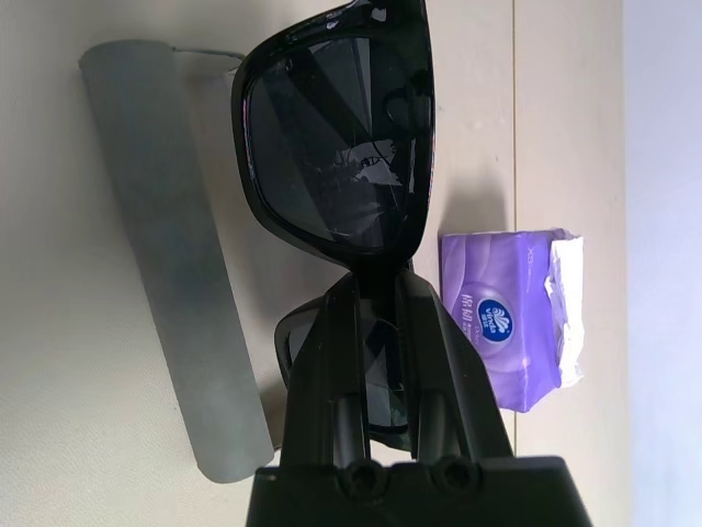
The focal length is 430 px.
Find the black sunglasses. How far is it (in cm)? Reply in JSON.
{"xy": [335, 131], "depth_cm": 10.8}
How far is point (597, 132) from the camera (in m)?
0.678
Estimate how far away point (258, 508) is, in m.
0.060
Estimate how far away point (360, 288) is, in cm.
12.3
